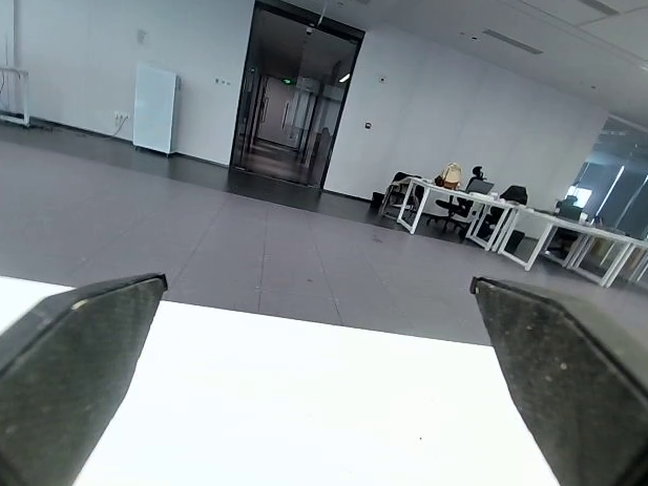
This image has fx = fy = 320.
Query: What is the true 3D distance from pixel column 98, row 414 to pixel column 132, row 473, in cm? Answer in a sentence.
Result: Measured in 3D, the distance from pixel column 98, row 414 to pixel column 132, row 473 is 21.0 cm.
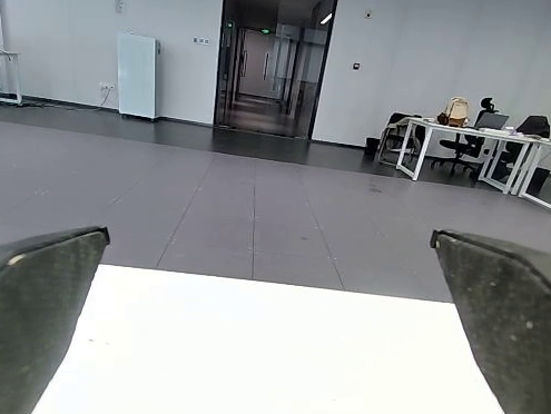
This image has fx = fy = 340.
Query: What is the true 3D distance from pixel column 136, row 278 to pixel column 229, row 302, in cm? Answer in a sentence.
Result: Measured in 3D, the distance from pixel column 136, row 278 to pixel column 229, row 302 is 11.4 cm.
